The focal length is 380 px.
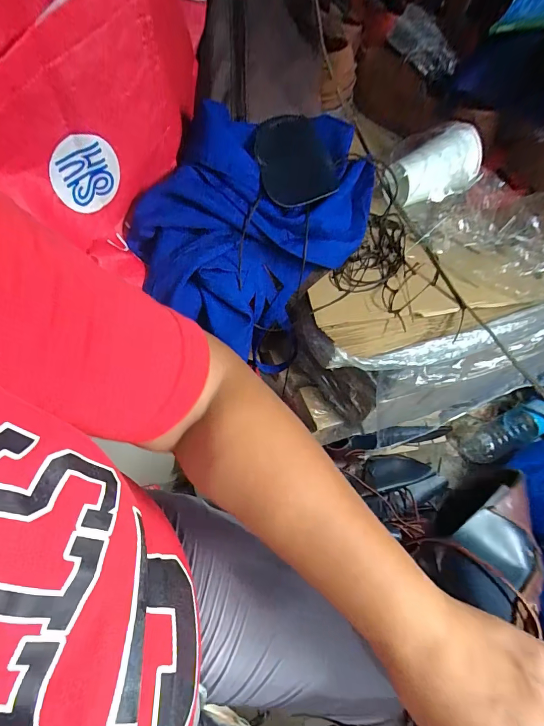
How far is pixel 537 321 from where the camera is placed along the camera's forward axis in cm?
52.4

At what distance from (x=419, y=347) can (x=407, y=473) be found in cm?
35.1

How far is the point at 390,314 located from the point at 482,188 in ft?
0.609

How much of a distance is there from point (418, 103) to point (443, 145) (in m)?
0.136

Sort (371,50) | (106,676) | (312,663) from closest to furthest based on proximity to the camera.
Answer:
(106,676)
(312,663)
(371,50)

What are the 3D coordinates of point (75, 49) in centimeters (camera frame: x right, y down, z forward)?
(-14.4, -21.3, 29.9)

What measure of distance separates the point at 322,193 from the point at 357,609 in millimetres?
396

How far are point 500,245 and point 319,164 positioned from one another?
0.239 meters

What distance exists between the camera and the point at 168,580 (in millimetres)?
230

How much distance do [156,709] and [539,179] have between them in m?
0.696

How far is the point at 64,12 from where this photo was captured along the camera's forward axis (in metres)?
0.285

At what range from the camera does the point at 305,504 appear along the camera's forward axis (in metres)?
0.221

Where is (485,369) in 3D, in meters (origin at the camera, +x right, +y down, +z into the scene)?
(0.264, 0.023, 0.538)

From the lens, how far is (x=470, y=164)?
0.526m

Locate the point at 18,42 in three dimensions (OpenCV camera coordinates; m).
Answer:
(-0.170, -0.202, 0.273)

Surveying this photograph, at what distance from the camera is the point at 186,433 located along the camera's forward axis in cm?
24.5

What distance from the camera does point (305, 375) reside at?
2.440ft

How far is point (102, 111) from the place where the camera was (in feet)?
1.122

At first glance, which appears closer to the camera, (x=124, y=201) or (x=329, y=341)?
(x=124, y=201)

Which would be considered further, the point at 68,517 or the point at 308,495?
the point at 308,495

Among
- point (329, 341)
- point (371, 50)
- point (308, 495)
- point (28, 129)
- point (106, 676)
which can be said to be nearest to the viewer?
point (106, 676)

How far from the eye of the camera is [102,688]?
0.136 metres

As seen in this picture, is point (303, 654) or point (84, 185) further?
point (84, 185)
